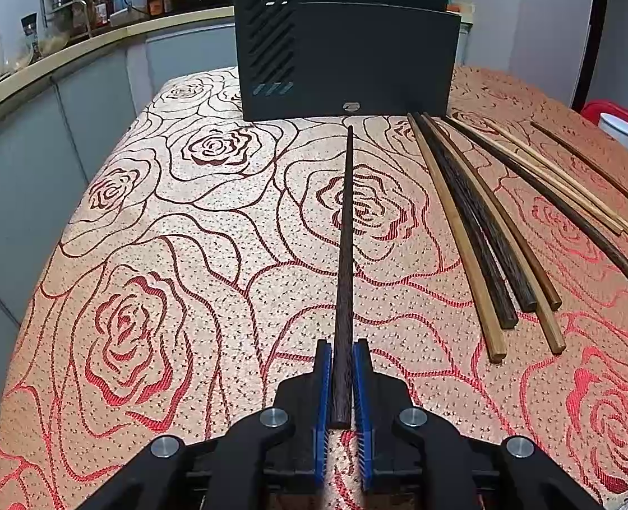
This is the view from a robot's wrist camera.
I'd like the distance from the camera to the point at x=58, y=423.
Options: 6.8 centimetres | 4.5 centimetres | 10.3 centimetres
10.3 centimetres
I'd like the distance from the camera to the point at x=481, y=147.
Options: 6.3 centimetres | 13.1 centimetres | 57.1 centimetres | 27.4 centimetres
27.4 centimetres
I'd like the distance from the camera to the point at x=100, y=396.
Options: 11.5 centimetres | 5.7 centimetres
11.5 centimetres
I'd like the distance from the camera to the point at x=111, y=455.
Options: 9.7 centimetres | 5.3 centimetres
9.7 centimetres
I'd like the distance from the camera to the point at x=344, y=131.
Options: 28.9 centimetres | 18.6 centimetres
28.9 centimetres
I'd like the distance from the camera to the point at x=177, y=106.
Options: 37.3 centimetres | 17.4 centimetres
37.3 centimetres
